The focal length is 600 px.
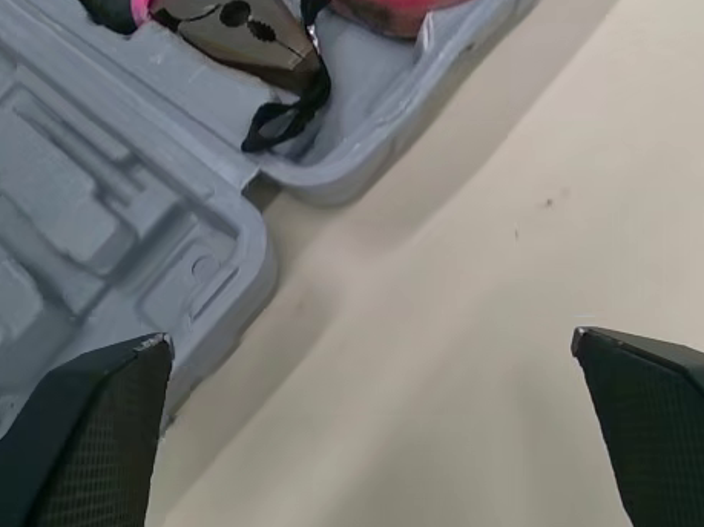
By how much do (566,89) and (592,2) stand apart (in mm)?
28

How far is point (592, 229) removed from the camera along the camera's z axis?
150 millimetres

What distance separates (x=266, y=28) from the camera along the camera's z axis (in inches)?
6.81

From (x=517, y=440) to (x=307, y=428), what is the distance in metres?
0.049

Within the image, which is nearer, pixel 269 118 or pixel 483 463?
pixel 483 463

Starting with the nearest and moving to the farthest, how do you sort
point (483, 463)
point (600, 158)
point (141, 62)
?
1. point (483, 463)
2. point (600, 158)
3. point (141, 62)

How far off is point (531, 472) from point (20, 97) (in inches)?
7.13

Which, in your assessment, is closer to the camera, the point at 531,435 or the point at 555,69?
the point at 531,435

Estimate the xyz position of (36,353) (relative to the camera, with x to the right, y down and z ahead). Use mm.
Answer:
(-83, 24, 151)

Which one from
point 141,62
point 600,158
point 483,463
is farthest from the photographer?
point 141,62

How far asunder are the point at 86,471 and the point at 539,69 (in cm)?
15.0

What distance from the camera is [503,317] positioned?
14.6 centimetres

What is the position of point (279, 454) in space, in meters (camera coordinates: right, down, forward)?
(-0.017, 0.046, 0.142)

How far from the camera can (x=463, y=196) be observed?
0.158 m

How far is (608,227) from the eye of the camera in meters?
0.149

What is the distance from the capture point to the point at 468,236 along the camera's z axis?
0.154 meters

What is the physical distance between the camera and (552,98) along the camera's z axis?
6.43 inches

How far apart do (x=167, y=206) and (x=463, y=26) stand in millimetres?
88

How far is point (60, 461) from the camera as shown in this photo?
59 millimetres

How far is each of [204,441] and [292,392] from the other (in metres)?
0.025

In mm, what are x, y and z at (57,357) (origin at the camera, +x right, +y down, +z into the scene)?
(-78, 25, 153)

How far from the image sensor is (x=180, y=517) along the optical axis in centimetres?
14.0

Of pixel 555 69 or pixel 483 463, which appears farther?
pixel 555 69
